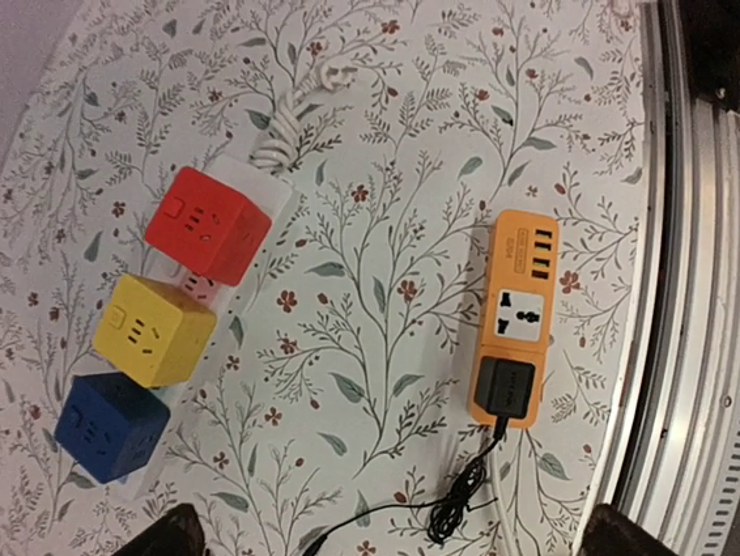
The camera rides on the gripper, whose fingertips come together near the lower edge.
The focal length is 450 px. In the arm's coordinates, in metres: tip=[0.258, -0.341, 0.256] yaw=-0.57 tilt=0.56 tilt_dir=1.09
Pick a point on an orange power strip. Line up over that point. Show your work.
Orange power strip: at (524, 238)
Spot straight below the gripper: (412, 414)
Offset right in the image ≈ 0.083 m
Offset up in the image ≈ 0.129 m
Image right, in the arm's axes = (cos(yaw), sin(yaw)) = (cos(-0.57), sin(-0.57)) = (0.842, -0.540)
Image up, in the arm's axes = (-sin(yaw), cos(yaw)) = (0.540, 0.842)
Move = offset right × image right + offset up × image up = 0.083 × (0.842, -0.540) + 0.129 × (0.540, 0.842) = (0.140, 0.064) m
Target = tip + move = (0.258, -0.341) + (0.140, 0.064) = (0.398, -0.277) m
Distance to move = √(0.140² + 0.064²) = 0.154 m
Already lined up (within 0.02 m)? 0.154 ≥ 0.02, so no
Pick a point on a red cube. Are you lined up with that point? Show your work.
Red cube: at (205, 225)
Spot straight below the gripper: (412, 414)
Offset right in the image ≈ -0.130 m
Offset up in the image ≈ 0.125 m
Image right, in the arm's axes = (cos(yaw), sin(yaw)) = (cos(-0.57), sin(-0.57)) = (0.842, -0.540)
Image up, in the arm's axes = (-sin(yaw), cos(yaw)) = (0.540, 0.842)
Move = offset right × image right + offset up × image up = -0.130 × (0.842, -0.540) + 0.125 × (0.540, 0.842) = (-0.042, 0.175) m
Target = tip + move = (0.258, -0.341) + (-0.042, 0.175) = (0.216, -0.166) m
Distance to move = √((-0.042)² + 0.175²) = 0.180 m
Lined up (within 0.02 m)? 0.180 ≥ 0.02, so no
